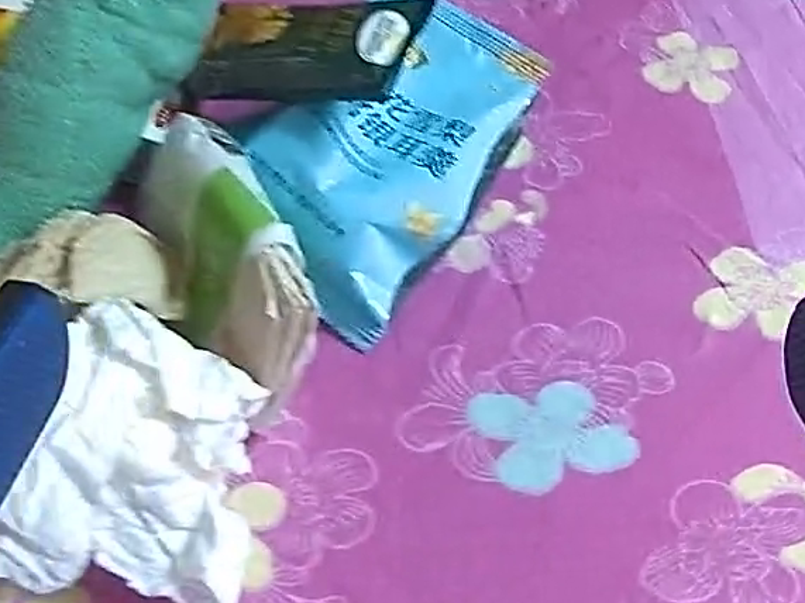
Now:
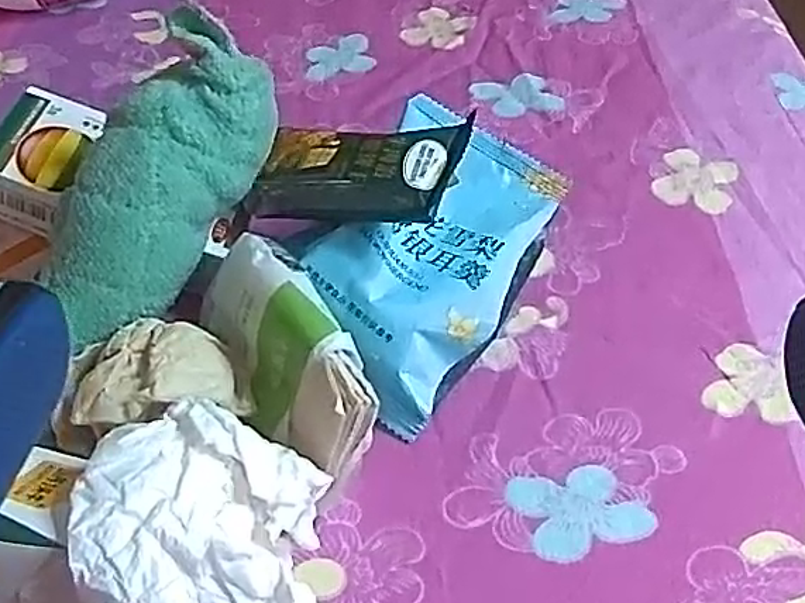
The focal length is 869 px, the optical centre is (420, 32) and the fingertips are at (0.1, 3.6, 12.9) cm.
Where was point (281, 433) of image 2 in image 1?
[214, 339]
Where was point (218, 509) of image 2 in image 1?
[130, 425]
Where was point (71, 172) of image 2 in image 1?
[0, 53]
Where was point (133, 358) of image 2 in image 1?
[54, 255]
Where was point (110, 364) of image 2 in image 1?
[30, 261]
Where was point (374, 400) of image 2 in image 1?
[313, 303]
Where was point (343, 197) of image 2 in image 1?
[293, 75]
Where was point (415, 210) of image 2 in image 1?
[372, 88]
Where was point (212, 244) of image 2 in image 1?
[152, 129]
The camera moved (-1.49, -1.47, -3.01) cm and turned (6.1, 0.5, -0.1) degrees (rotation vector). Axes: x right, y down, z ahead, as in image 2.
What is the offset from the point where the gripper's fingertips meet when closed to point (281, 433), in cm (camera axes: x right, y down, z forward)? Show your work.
Same point in image 1: (214, 339)
Lens distortion: significant, but it mostly cancels in the depth
Corrected for the turn = (214, 339) rotated by (-6.1, -0.5, 0.1) degrees = (196, 448)
Shift in x = 196 − 281 = -85 px
Pixels from centre = 196 − 420 = -224 px
Depth = (focal length × move right − pixels from centre × move ahead) / shift = (869 × (-1.49) − (-224) × (-3.01)) / (-85) = (-1294.81 − 674.24) / (-85) = -1969.05 / (-85) = 23.2 cm
Right of the camera ≈ -4.0 cm
Down from the camera ≈ 11.7 cm
Offset = (right, down, depth) − fingertips = (-4.0, 11.7, 23.2) − (0.1, 3.6, 12.9) = (-4.1, 8.1, 10.3) cm
Between the fingers? no
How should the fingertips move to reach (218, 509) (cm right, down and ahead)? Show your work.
Same point in image 1: (130, 425)
Lens distortion: significant, but it mostly cancels in the depth
Corrected for the turn = (130, 425) rotated by (-6.1, -0.5, 0.1) degrees = (104, 543)
Shift in x = 104 − 218 = -114 px
Pixels from centre = 104 − 420 = -316 px
Depth = (focal length × move right − pixels from centre × move ahead) / shift = (869 × (-1.49) − (-316) × (-3.01)) / (-114) = (-1294.81 − 951.16) / (-114) = -2245.97 / (-114) = 19.7 cm
Right of the camera ≈ -5.2 cm
Down from the camera ≈ 12.4 cm
Offset = (right, down, depth) − fingertips = (-5.2, 12.4, 19.7) − (0.1, 3.6, 12.9) = (-5.3, 8.8, 6.8) cm
Between the fingers? no
